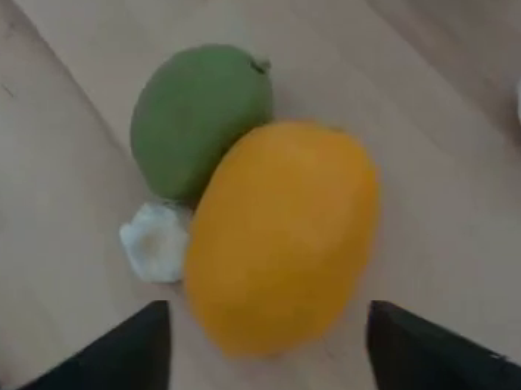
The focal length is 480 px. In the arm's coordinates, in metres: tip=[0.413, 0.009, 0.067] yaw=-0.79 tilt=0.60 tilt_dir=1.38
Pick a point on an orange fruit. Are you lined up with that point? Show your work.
Orange fruit: pixel (280, 236)
Spot straight below the gripper: (305, 316)
Error right in the image: about -0.005 m
Error up in the image: about 0.023 m
Image right, in the arm's axes = (cos(yaw), sin(yaw)) = (cos(-0.79), sin(-0.79)) = (0.704, -0.710)
Image up, in the arm's axes = (-sin(yaw), cos(yaw)) = (0.710, 0.704)
Move = error right * image right + error up * image up = -0.005 * (0.704, -0.710) + 0.023 * (0.710, 0.704) = (0.013, 0.020) m
New position = tip + move = (0.413, 0.009) + (0.013, 0.020) = (0.426, 0.029) m
Distance to move = sqrt(0.013^2 + 0.020^2) = 0.024 m
Lined up (within 0.02 m)? 0.024 >= 0.02, so no
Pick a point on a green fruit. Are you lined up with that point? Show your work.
Green fruit: pixel (197, 112)
Spot straight below the gripper: (305, 316)
Error right in the image: about -0.037 m
Error up in the image: about 0.068 m
Image right, in the arm's axes = (cos(yaw), sin(yaw)) = (cos(-0.79), sin(-0.79)) = (0.704, -0.710)
Image up, in the arm's axes = (-sin(yaw), cos(yaw)) = (0.710, 0.704)
Move = error right * image right + error up * image up = -0.037 * (0.704, -0.710) + 0.068 * (0.710, 0.704) = (0.022, 0.074) m
New position = tip + move = (0.413, 0.009) + (0.022, 0.074) = (0.435, 0.083) m
Distance to move = sqrt(0.022^2 + 0.074^2) = 0.077 m
Lined up (within 0.02 m)? 0.077 >= 0.02, so no
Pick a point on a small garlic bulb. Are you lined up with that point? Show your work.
Small garlic bulb: pixel (153, 243)
Spot straight below the gripper: (305, 316)
Error right in the image: about -0.062 m
Error up in the image: about 0.027 m
Image right, in the arm's axes = (cos(yaw), sin(yaw)) = (cos(-0.79), sin(-0.79)) = (0.704, -0.710)
Image up, in the arm's axes = (-sin(yaw), cos(yaw)) = (0.710, 0.704)
Move = error right * image right + error up * image up = -0.062 * (0.704, -0.710) + 0.027 * (0.710, 0.704) = (-0.024, 0.063) m
New position = tip + move = (0.413, 0.009) + (-0.024, 0.063) = (0.389, 0.072) m
Distance to move = sqrt((-0.024)^2 + 0.063^2) = 0.067 m
Lined up (within 0.02 m)? 0.067 >= 0.02, so no
